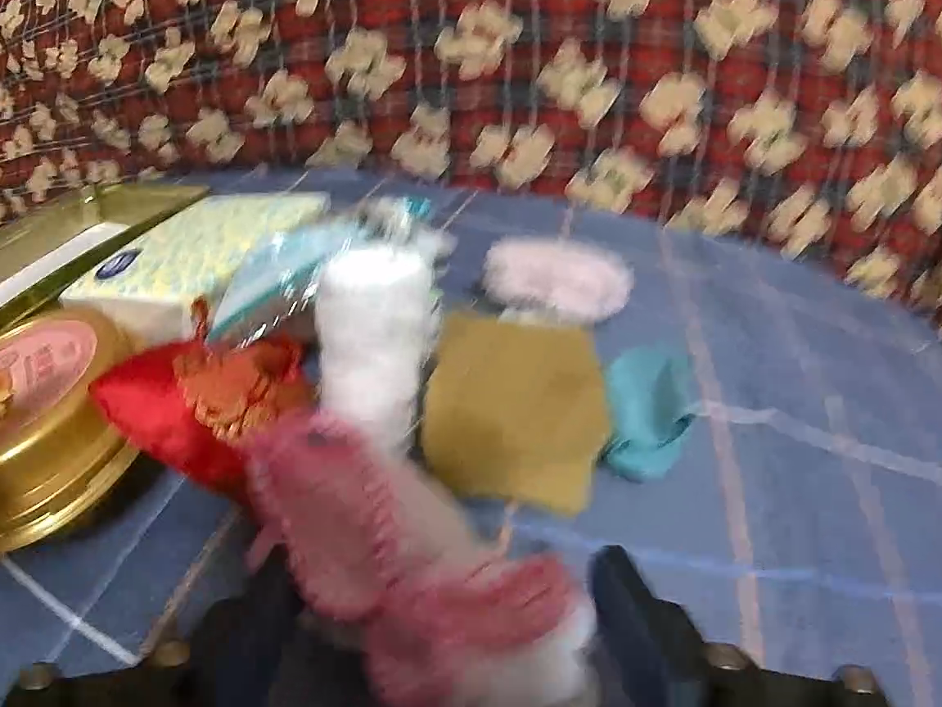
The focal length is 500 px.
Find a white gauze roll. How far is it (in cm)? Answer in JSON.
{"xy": [372, 294], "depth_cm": 13.2}
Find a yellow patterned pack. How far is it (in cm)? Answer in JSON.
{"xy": [145, 287], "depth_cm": 17.7}
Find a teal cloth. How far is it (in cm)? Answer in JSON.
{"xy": [650, 401], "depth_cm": 18.5}
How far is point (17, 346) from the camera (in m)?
0.148
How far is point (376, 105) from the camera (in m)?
0.418
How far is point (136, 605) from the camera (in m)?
0.131
